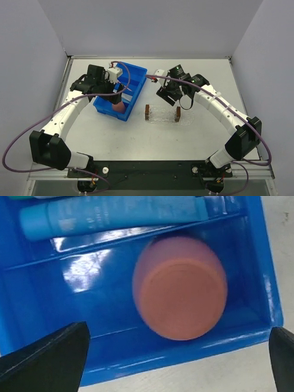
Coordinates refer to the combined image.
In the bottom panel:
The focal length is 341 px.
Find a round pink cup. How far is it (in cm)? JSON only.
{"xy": [179, 288], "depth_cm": 20.6}
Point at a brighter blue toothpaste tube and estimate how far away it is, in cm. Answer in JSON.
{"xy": [112, 214], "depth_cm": 27.2}
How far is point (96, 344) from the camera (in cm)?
30.1
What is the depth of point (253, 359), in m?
0.335
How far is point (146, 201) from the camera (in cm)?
27.6
